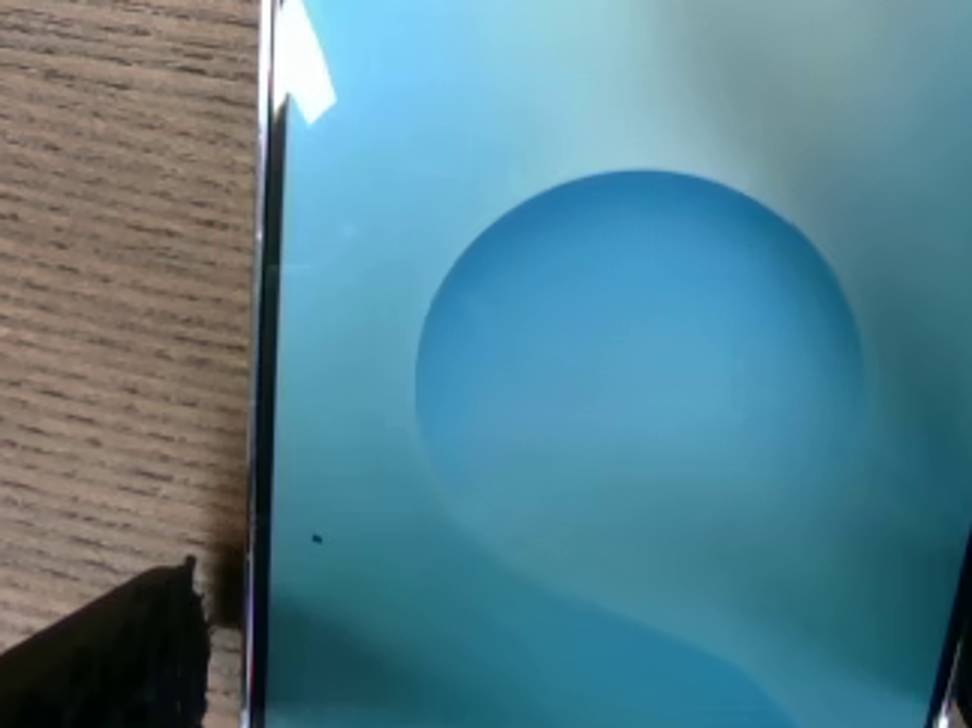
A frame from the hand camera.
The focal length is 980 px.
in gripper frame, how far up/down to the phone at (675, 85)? It's 5.0 centimetres up in the gripper's frame.
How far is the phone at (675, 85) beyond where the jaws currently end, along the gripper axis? Something like 1.3 centimetres.
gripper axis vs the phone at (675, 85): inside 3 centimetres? No.
